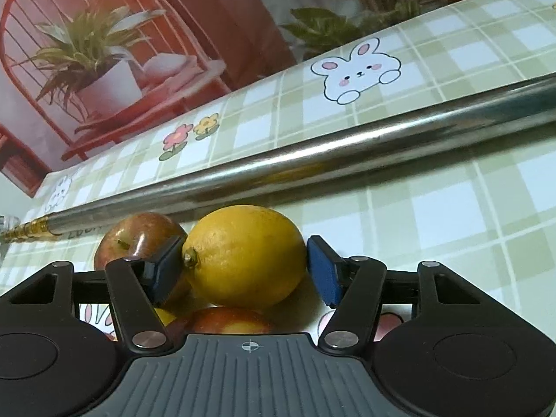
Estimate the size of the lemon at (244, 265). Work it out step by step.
Real size ≈ 4.4 cm
Edge pixels: (244, 205), (244, 307)
Apparent size = 307 − 205 = 102 px
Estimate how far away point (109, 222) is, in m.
0.297
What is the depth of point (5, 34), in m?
0.475
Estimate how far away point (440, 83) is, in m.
0.201
